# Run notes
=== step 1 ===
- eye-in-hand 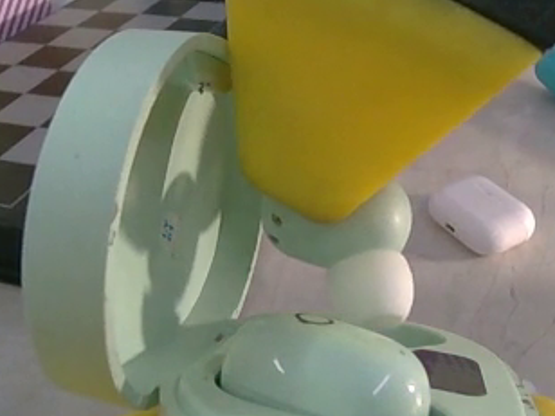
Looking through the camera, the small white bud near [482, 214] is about forty centimetres away.
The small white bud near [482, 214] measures five centimetres across.
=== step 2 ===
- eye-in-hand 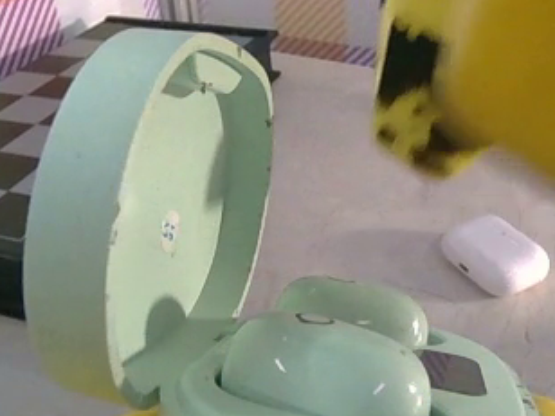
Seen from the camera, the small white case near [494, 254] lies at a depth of thirty-nine centimetres.
